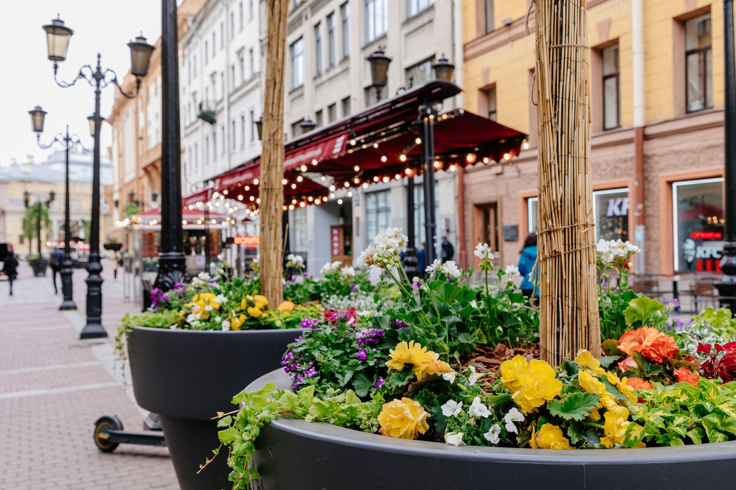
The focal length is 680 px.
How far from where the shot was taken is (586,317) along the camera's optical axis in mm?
2209

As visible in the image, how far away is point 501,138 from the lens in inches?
359

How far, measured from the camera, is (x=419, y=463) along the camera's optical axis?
1.64m

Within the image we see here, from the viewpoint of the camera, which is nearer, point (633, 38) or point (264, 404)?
point (264, 404)

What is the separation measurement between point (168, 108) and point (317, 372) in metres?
4.49

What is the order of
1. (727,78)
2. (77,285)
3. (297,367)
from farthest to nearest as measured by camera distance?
(77,285) > (727,78) > (297,367)

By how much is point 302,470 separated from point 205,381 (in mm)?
1615

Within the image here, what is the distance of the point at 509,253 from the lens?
19.9 metres

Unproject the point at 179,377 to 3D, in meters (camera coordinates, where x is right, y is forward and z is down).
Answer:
(-0.95, 3.42, 0.67)

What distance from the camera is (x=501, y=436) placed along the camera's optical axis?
1778 millimetres

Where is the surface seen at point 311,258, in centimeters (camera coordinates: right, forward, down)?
(-252, 3053, 62)

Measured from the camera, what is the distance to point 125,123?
69.6m

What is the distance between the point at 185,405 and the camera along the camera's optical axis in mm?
3396

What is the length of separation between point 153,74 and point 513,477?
58327 mm

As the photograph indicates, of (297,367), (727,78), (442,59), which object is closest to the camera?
(297,367)

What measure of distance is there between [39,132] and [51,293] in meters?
11.6

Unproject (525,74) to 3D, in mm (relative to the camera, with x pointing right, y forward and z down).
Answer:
(4406, 19031, -4766)

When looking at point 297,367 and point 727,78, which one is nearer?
point 297,367

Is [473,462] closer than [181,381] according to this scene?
Yes

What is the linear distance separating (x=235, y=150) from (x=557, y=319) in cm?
3743

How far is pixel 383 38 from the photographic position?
80.7 feet

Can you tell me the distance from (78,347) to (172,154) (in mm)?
6217

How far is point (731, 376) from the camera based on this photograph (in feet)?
7.27
